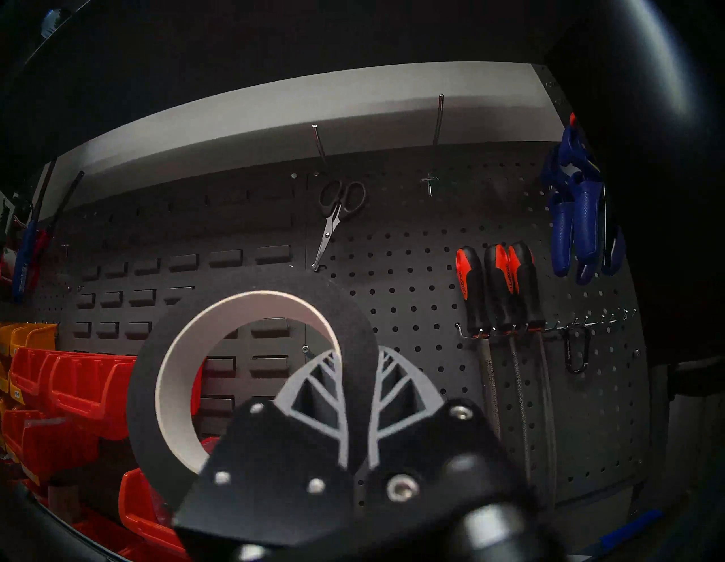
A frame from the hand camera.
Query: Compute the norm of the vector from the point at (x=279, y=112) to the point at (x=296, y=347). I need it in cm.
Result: About 54.9 centimetres
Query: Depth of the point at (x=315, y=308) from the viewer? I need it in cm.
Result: About 12.7 centimetres
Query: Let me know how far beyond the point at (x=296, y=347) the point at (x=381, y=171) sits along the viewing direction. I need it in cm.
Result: About 5.5 centimetres
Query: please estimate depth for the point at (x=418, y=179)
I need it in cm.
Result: About 39.2 centimetres
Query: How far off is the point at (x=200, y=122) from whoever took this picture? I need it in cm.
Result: About 62.8 centimetres
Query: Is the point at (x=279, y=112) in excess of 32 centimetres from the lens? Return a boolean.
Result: True
